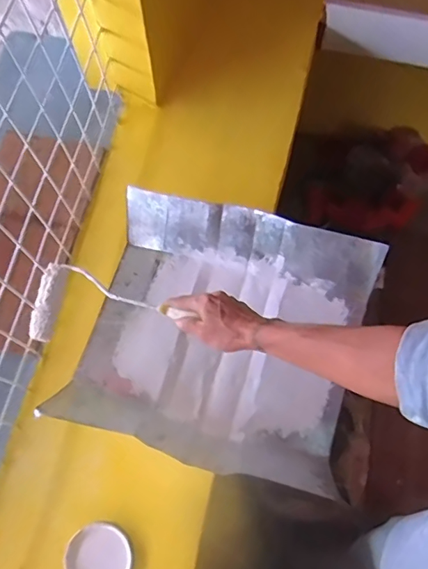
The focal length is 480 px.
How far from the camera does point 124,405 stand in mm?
692

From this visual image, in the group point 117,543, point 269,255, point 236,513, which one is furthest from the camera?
point 236,513

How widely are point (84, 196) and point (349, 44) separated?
62.4 centimetres

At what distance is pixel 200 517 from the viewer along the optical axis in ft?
2.318

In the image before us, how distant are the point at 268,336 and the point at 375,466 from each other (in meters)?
0.813

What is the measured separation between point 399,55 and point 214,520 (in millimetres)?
1141

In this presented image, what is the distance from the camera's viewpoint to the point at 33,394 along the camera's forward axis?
73.1 centimetres

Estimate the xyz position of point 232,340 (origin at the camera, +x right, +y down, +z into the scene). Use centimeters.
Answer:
(2.2, 7.1, 59.3)

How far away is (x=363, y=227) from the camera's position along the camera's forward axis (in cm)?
164.4

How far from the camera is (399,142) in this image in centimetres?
163.3

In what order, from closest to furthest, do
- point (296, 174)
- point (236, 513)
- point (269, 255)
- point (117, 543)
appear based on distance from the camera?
point (117, 543)
point (269, 255)
point (236, 513)
point (296, 174)

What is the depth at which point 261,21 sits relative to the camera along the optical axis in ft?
3.777

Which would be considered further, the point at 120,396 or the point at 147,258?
the point at 147,258

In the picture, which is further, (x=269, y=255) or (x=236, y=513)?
(x=236, y=513)

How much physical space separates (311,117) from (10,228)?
3.577ft

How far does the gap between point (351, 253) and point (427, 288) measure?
0.958m

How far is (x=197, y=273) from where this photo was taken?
2.611 ft

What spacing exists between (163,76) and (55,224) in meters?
0.578

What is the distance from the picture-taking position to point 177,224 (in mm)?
766

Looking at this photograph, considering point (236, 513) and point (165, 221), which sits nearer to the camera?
point (165, 221)

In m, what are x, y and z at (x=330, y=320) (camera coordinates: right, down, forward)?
(0.185, 0.060, 0.760)

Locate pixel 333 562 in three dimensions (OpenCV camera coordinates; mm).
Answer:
(308, 718, 1171)

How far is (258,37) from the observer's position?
1183mm
